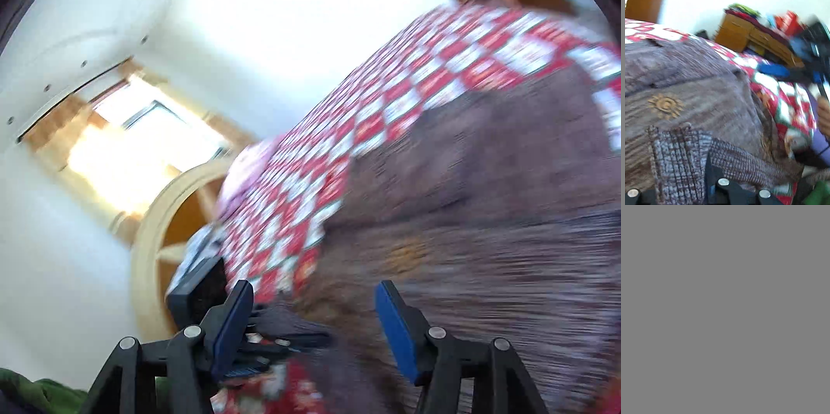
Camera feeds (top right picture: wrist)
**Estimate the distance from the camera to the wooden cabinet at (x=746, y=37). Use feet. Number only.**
4.0

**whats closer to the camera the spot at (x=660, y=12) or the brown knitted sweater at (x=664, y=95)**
brown knitted sweater at (x=664, y=95)

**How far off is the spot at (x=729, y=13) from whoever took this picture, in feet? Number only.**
3.7

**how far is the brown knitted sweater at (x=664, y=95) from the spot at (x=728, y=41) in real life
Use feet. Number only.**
4.2

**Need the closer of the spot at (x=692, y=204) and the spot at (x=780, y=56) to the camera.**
spot at (x=692, y=204)

